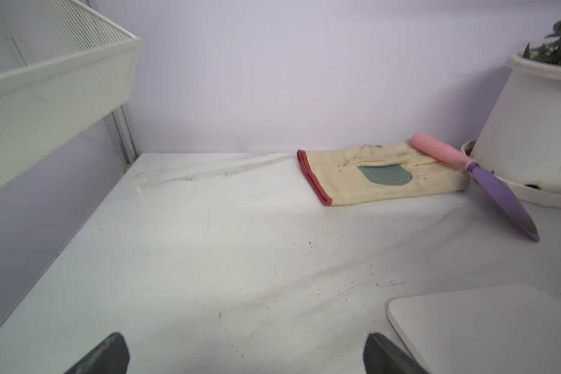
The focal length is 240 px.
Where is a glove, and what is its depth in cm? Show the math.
Pixel: (383, 177)
Opposite edges: (306, 179), (449, 167)
Span in the image = √((449 - 306)² + (179 - 167)²) = 144 px
Actual span ≈ 22.1 cm
Distance = focal length × actual span / span in the image = 240 × 22.1 / 144 = 36.8 cm
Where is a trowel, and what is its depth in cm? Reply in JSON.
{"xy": [501, 193], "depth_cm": 29.0}
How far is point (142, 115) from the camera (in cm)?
46.7
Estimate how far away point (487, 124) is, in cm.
36.5
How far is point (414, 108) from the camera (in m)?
0.425
